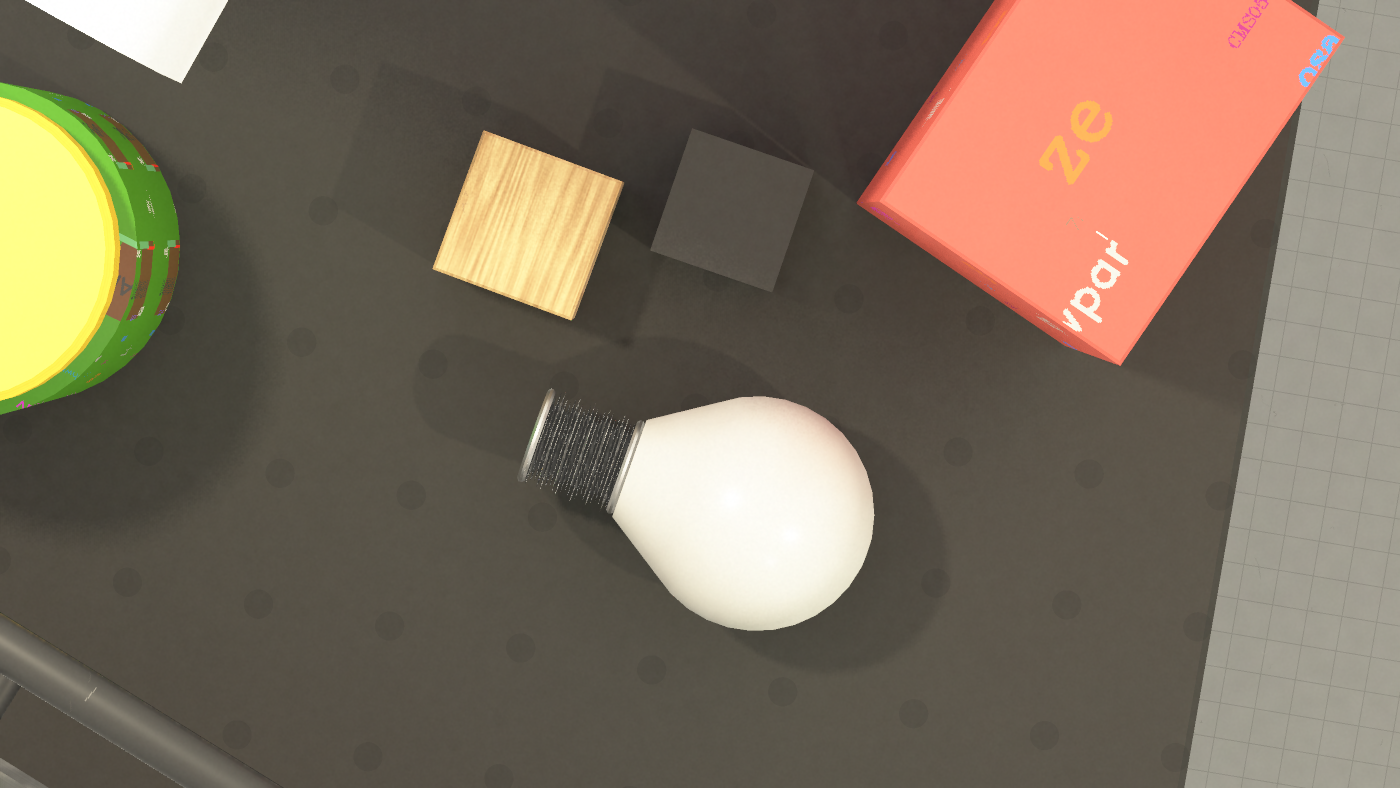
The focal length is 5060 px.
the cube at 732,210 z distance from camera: 4.2 feet
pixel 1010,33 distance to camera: 3.7 feet
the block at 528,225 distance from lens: 4.2 feet
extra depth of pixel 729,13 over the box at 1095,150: 0.6 feet
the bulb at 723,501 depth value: 4.1 feet
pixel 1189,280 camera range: 4.3 feet
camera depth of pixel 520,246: 4.2 feet
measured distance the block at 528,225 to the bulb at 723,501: 0.3 feet
